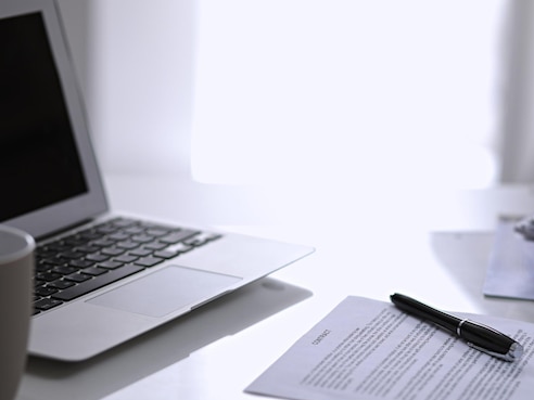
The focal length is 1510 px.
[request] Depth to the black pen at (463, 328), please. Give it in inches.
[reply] Depth: 48.3 inches.
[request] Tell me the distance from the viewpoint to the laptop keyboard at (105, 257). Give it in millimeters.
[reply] About 1368 millimeters from the camera.
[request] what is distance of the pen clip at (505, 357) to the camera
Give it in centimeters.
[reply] 119.4 centimeters.
